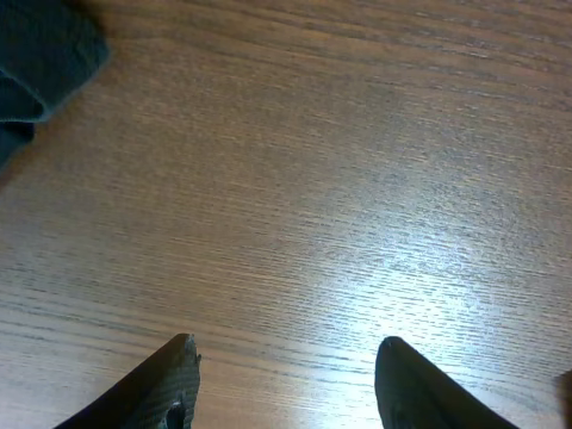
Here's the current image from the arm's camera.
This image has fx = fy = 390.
Relative to the camera, the point at <256, 371> sits at a depth of 22 cm.
Looking through the camera, the point at <509, 197> is about 17 cm away.
Measured from the camera, the point at <348, 283> is 19 cm away.
The vector from the point at <348, 283> to the point at <140, 259> has a length of 10 cm.
In this image, the depth of the point at <420, 246> is roughly 18 cm.
The depth of the point at <140, 259> is 19 cm.
